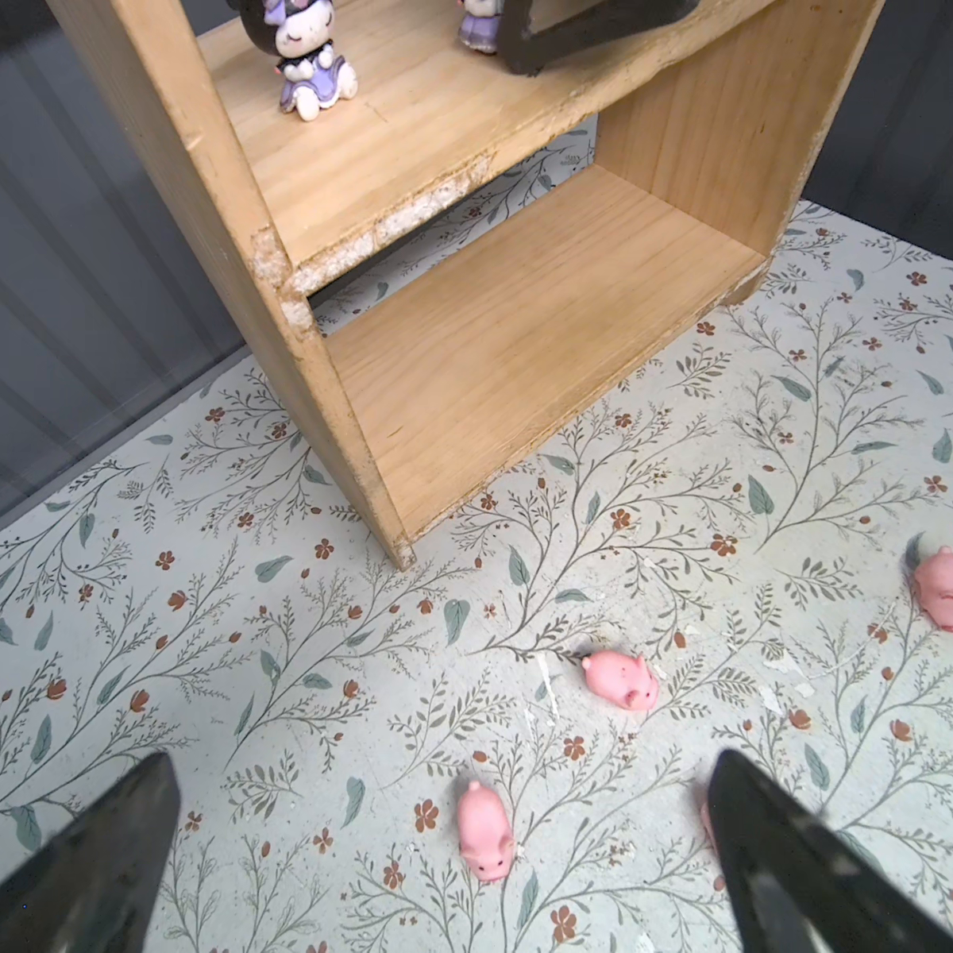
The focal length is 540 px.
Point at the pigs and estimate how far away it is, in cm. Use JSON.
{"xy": [617, 677], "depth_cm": 34.7}
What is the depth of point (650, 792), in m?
0.336
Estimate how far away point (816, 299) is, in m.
0.502
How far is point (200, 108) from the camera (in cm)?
14.3
